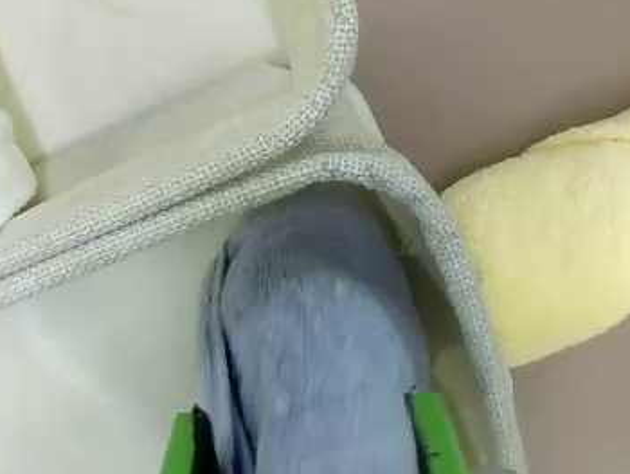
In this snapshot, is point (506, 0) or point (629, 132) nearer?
point (629, 132)

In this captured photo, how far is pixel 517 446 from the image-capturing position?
0.17 m

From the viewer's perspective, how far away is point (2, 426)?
309 millimetres

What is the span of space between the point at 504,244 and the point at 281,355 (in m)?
0.12

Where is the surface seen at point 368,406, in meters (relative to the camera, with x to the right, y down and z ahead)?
(0.011, 0.033, 0.124)

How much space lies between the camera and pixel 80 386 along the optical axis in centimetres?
30.5

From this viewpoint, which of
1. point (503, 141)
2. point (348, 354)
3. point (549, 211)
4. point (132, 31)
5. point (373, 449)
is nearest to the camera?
point (373, 449)

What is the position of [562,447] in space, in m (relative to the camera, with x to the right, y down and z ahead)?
(0.146, 0.120, 0.348)

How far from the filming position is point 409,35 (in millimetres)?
267

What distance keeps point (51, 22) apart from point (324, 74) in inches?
6.70

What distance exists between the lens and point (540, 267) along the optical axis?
0.23 meters

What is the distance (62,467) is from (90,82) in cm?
20.6

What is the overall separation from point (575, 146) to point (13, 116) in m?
0.24

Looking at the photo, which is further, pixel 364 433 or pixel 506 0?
pixel 506 0

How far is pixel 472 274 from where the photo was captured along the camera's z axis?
15.7cm

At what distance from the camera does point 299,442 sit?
0.11 meters

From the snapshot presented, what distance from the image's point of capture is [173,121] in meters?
0.26

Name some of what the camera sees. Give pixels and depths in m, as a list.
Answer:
- lavender-blue terry towel cone (315, 411): 0.121 m
